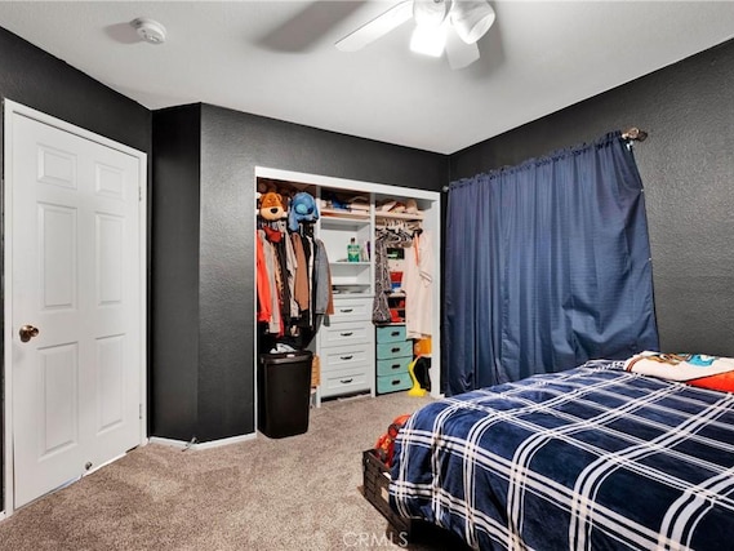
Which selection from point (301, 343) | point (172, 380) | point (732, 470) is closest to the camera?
point (732, 470)

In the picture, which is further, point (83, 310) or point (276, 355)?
point (276, 355)

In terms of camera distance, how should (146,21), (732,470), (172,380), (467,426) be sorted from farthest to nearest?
1. (172,380)
2. (146,21)
3. (467,426)
4. (732,470)

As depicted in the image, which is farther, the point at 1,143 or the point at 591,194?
the point at 591,194

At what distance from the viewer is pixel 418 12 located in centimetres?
153

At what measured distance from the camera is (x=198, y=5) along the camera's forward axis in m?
1.74

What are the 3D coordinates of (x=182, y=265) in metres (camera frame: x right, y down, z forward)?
(-1.30, -0.07, 2.74)

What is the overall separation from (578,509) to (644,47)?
2.29 meters

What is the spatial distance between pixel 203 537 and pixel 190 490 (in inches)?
17.5

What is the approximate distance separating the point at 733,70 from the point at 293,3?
7.42 feet

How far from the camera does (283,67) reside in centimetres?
226

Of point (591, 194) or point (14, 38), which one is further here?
point (591, 194)

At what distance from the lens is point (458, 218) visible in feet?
12.2

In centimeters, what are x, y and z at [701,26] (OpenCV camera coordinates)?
(162, -121, 197)

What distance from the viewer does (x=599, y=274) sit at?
262 centimetres

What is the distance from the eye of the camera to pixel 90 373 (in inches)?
93.2

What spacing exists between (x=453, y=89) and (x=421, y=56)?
48 cm

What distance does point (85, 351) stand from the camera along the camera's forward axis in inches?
91.7

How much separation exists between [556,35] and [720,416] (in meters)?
1.83

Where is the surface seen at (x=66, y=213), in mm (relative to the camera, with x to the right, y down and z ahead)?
(-1710, -352, 2199)

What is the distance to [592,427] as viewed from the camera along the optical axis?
138 centimetres

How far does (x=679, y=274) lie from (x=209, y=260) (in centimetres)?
290

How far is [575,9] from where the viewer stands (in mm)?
1808
